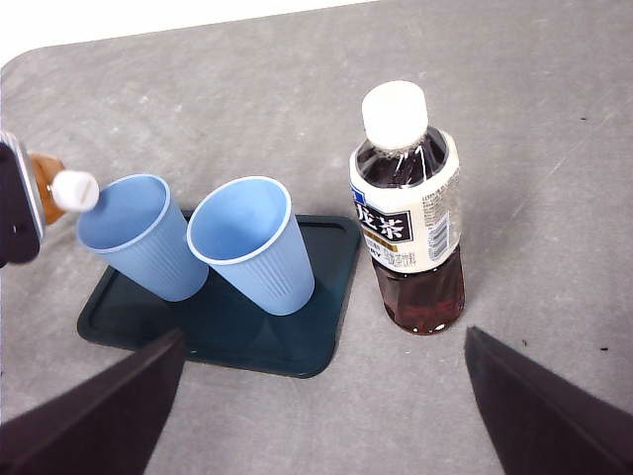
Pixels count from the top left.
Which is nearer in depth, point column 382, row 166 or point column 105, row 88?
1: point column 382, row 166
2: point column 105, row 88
1

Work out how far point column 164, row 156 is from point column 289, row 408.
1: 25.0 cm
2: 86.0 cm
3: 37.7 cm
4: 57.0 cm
3

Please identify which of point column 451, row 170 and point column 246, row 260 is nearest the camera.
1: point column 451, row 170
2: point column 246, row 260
1

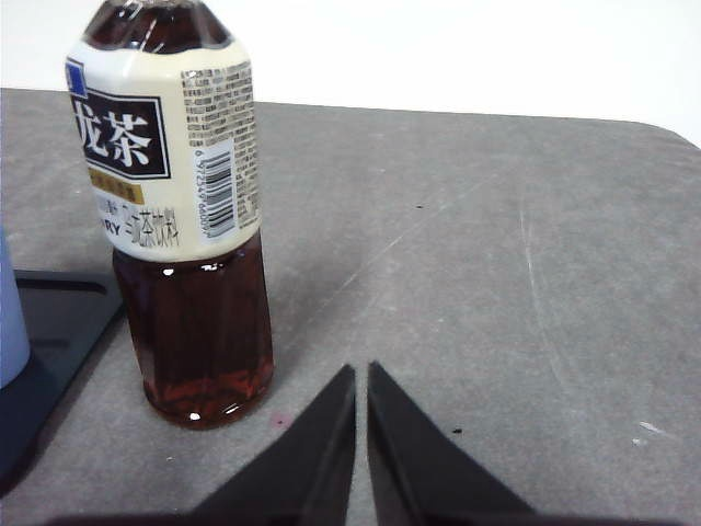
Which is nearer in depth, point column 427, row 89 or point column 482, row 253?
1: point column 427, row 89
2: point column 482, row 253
2

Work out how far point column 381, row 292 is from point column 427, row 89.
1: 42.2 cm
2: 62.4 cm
1

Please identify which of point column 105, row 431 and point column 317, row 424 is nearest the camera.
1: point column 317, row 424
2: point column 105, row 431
1

